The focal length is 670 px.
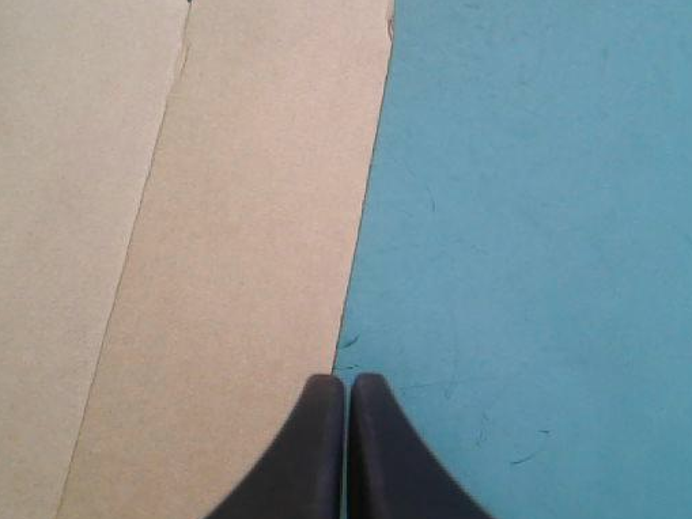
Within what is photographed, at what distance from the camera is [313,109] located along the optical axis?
0.313 m

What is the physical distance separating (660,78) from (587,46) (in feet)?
0.118

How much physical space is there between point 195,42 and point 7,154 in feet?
0.328

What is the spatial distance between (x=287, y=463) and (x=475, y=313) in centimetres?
21.4

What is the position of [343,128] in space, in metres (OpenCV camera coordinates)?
(-0.001, -0.061, 0.311)

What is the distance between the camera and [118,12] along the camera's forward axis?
0.323m

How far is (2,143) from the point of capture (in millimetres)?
305

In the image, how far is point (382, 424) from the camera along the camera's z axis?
9.9 centimetres

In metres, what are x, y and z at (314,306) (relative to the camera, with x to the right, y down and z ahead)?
(-0.014, 0.020, 0.292)

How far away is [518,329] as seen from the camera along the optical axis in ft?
0.955

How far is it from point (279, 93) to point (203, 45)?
0.146 ft

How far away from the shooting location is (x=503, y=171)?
12.07 inches

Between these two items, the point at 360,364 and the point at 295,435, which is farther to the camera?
the point at 360,364

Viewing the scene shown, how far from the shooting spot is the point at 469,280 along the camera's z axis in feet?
0.970

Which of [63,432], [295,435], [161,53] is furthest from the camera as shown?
[161,53]

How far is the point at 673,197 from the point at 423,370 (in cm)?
13.7

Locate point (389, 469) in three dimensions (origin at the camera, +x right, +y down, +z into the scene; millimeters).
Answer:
(6, 27, 87)

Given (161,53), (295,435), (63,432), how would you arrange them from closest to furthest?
(295,435)
(63,432)
(161,53)

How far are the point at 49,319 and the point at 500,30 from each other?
9.64 inches

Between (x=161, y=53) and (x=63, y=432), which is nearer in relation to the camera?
(x=63, y=432)

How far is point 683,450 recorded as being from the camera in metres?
0.281

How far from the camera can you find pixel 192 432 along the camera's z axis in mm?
279

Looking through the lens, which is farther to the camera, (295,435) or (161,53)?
(161,53)
